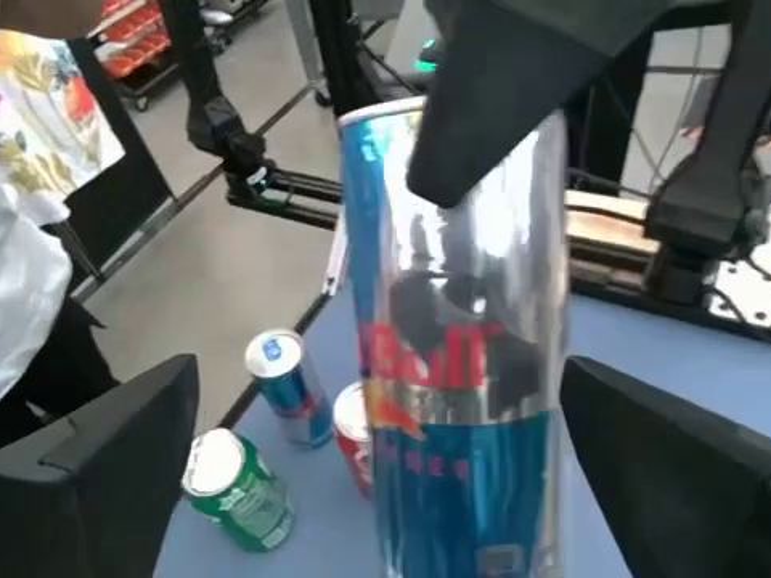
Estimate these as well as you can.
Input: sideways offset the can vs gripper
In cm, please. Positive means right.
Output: +1.8
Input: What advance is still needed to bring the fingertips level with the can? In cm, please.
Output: 1.0
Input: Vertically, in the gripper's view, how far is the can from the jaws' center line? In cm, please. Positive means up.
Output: +0.5
